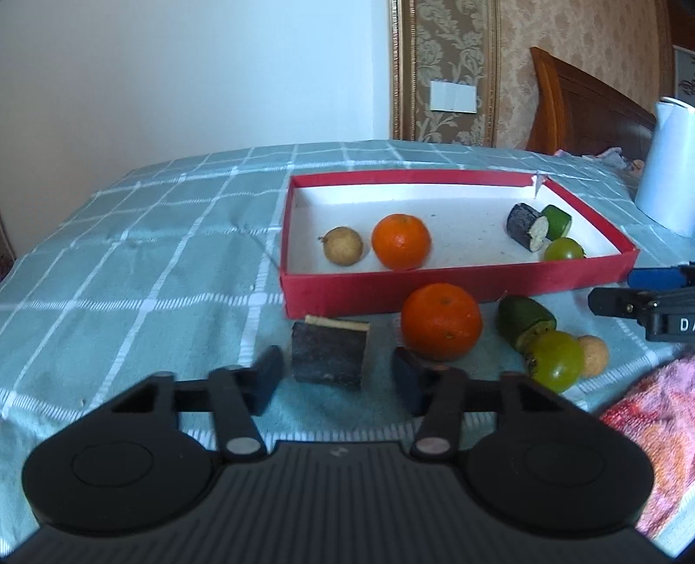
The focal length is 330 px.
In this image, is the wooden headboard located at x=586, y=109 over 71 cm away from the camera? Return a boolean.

True

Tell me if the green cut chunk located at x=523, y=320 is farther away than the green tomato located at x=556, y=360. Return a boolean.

True

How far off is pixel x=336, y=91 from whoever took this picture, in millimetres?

Estimated at 777 mm.

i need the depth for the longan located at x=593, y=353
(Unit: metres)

Roughly 0.134 m.

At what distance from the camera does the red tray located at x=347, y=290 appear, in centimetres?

Looks like 18.2 cm.

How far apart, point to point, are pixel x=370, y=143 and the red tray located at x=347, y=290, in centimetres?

About 48.2 cm.

